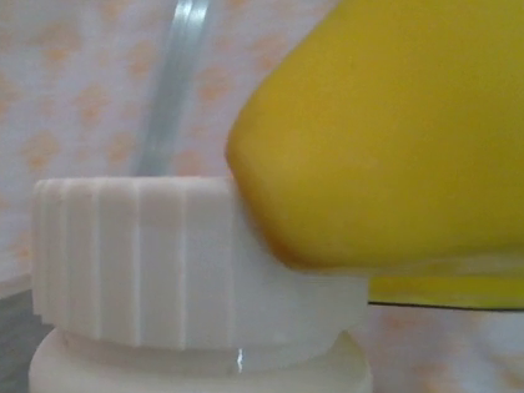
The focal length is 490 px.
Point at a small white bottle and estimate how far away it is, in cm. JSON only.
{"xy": [202, 386], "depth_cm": 5.1}
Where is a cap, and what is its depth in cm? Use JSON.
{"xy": [155, 261], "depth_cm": 4.9}
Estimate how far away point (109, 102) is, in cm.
63.7
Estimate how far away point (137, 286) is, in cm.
5.0
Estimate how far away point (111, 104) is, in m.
0.643
